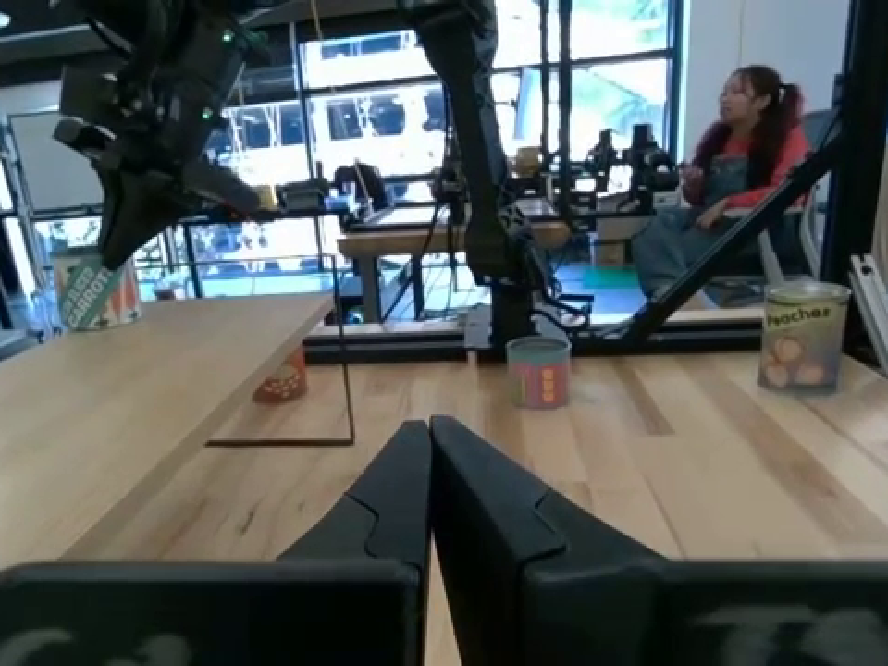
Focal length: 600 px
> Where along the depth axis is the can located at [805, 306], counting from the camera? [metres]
0.556
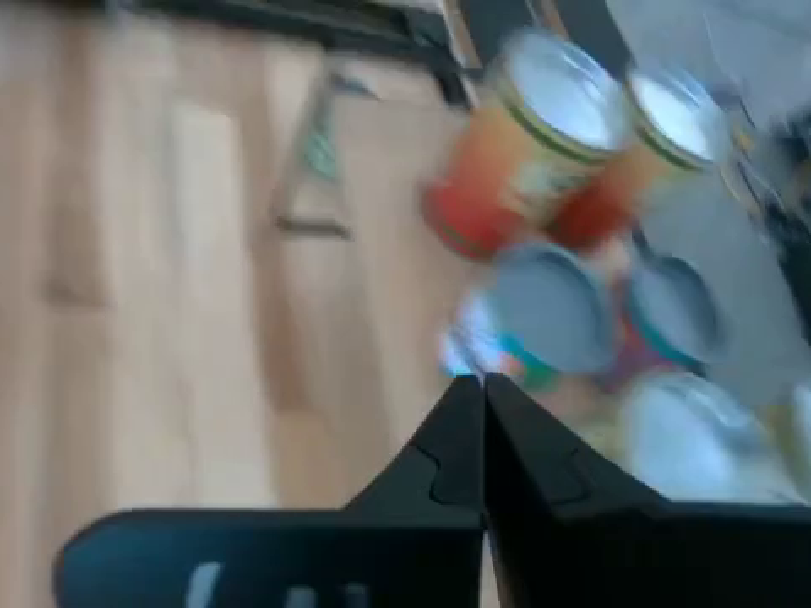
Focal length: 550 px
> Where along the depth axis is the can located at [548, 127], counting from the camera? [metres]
0.229
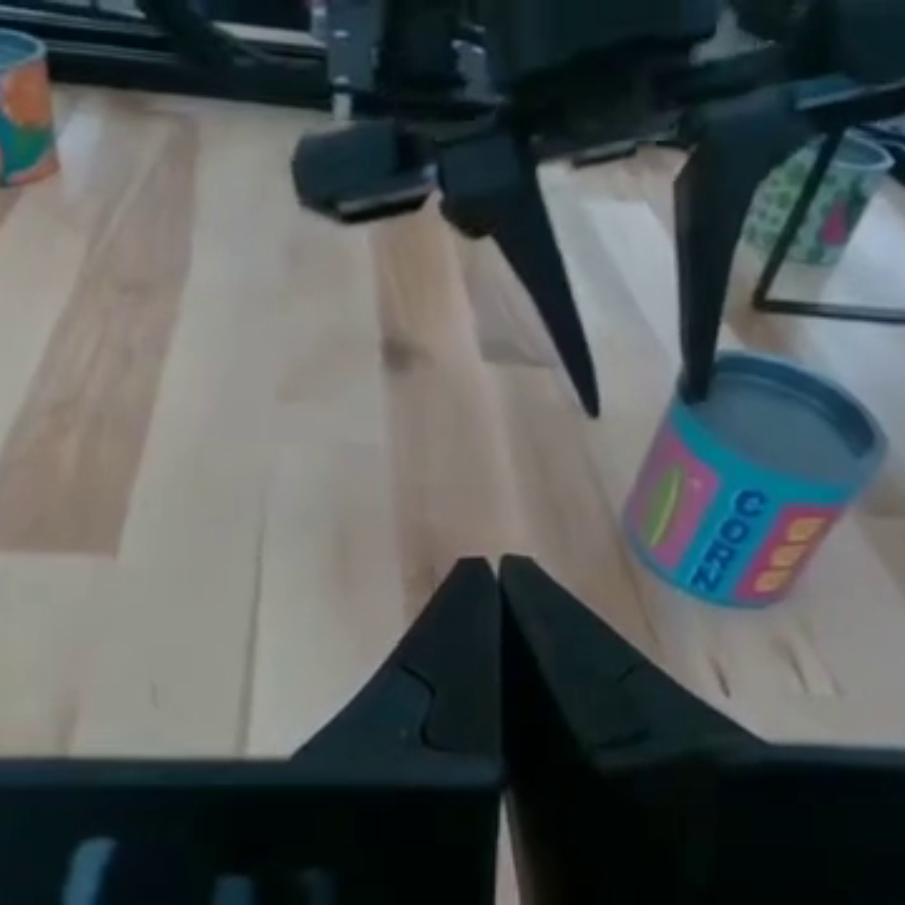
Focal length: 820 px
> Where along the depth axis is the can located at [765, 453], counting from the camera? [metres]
0.230
